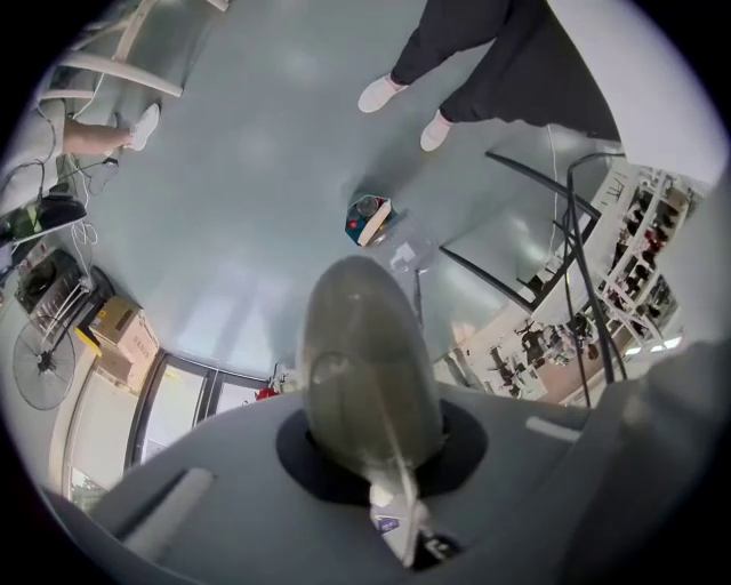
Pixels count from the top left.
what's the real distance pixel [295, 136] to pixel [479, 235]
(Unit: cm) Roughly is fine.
Around 134cm.
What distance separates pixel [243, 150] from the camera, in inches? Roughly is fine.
That's 22in.
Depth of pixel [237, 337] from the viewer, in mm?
I'd estimate 1404mm.
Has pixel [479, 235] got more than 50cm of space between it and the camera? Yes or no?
yes
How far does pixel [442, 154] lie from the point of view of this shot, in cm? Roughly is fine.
It's 75cm away.
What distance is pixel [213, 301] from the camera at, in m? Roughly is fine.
About 1.08m.
